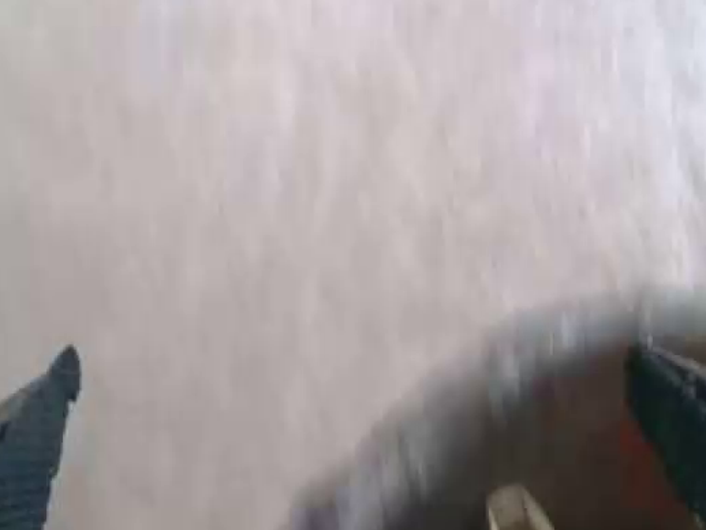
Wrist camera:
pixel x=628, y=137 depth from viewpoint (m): 0.55
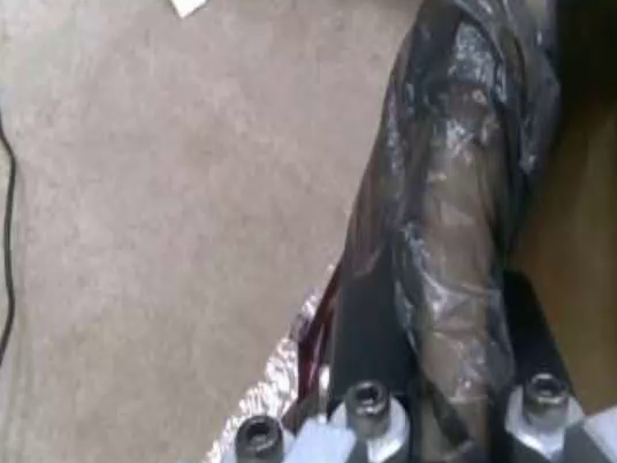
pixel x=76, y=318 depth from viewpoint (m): 0.61
